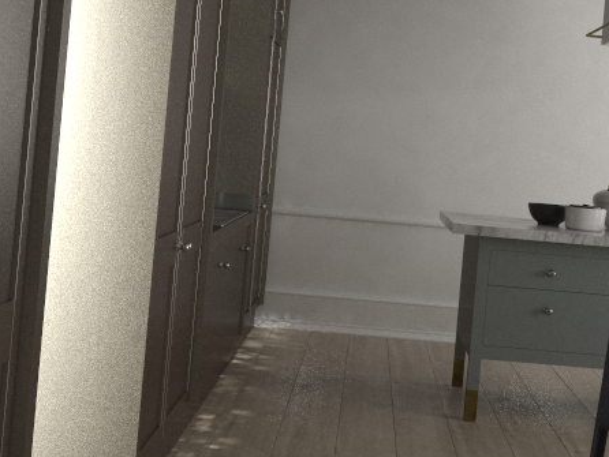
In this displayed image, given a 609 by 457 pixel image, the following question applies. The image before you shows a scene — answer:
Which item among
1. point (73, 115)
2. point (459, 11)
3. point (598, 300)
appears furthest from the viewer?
point (459, 11)

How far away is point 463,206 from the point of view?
6250 mm

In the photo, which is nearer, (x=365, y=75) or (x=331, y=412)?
(x=331, y=412)

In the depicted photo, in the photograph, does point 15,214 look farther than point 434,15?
No

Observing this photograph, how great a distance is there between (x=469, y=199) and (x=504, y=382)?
1275 mm

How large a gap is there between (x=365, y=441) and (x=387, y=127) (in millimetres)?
2530

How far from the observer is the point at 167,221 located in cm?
321

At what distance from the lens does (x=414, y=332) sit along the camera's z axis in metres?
6.28

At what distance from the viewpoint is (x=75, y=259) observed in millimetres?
2885

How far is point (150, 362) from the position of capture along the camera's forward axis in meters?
3.17

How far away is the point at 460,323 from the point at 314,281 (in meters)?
1.52

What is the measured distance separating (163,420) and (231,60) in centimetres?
219

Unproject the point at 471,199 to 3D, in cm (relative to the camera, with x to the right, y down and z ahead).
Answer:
(87, -15, 625)

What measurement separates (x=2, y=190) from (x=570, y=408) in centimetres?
349

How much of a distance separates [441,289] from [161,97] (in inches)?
143

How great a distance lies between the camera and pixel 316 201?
248 inches

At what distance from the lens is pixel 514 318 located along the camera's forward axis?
4.41 metres

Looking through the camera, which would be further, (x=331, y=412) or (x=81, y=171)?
(x=331, y=412)

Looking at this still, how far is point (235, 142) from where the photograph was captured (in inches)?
206

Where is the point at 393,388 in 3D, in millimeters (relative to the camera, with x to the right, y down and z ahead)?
(366, 647, 4965)

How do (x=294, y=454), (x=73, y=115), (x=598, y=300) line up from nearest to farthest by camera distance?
(x=73, y=115) < (x=294, y=454) < (x=598, y=300)

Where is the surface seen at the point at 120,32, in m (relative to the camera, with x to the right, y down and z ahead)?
(-0.43, -0.46, 2.84)

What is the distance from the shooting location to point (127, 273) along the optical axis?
9.45ft
